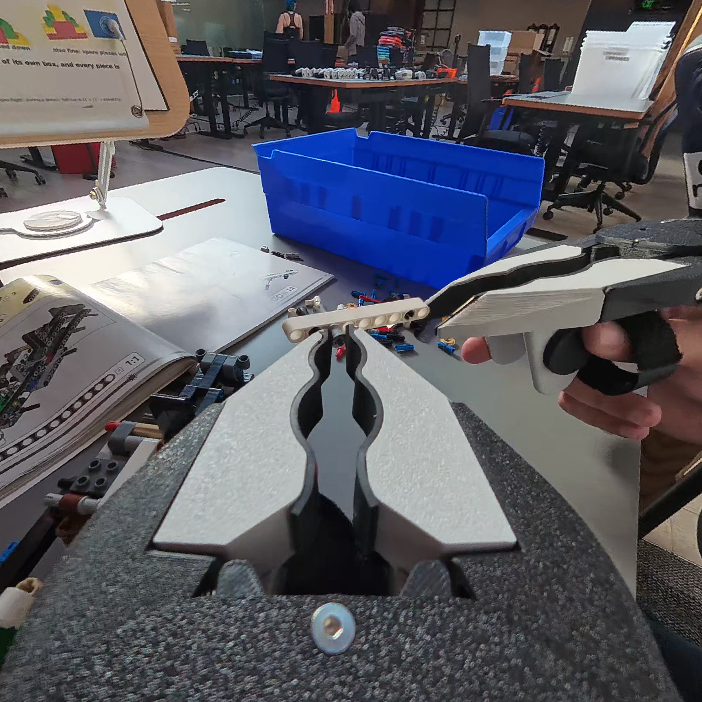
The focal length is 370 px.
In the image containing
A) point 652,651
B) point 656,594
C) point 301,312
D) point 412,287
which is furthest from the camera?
point 656,594

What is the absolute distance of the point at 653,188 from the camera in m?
3.818

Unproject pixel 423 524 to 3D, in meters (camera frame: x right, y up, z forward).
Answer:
(0.013, -0.032, 0.066)

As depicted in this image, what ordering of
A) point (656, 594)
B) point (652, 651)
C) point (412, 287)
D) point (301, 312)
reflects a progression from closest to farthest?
point (652, 651) → point (301, 312) → point (412, 287) → point (656, 594)

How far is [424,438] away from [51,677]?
7.3cm

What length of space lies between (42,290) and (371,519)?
351 mm

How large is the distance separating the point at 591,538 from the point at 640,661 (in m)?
0.018

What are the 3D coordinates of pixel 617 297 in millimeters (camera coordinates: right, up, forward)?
(106, 21, 152)

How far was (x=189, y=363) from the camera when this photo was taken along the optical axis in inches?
10.50

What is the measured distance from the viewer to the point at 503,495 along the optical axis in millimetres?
72

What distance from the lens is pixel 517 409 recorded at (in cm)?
26.7

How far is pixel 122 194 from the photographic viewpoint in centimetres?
59.5

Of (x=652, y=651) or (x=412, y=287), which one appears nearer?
(x=652, y=651)

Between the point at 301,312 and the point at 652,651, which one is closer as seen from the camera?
the point at 652,651

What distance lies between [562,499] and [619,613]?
0.067 ft

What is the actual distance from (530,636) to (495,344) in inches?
7.20

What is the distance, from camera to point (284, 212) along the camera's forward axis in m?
0.466

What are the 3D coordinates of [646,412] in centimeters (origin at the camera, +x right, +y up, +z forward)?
(15.3, -3.3, 19.5)

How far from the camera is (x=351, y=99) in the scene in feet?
10.130

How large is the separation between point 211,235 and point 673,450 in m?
0.873

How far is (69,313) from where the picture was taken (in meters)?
0.278

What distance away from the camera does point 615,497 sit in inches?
8.43
